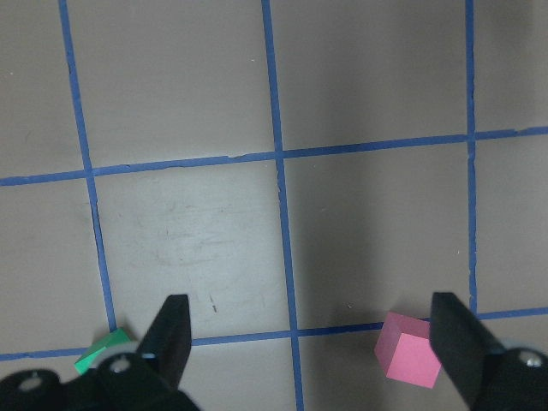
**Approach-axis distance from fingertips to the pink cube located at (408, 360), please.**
Estimated 291 mm.

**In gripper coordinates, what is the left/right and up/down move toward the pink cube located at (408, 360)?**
It's 136 mm right and 214 mm down in the gripper's frame.

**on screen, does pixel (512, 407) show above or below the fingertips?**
In the picture, pixel (512, 407) is below the fingertips.

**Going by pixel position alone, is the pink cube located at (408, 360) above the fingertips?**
No.

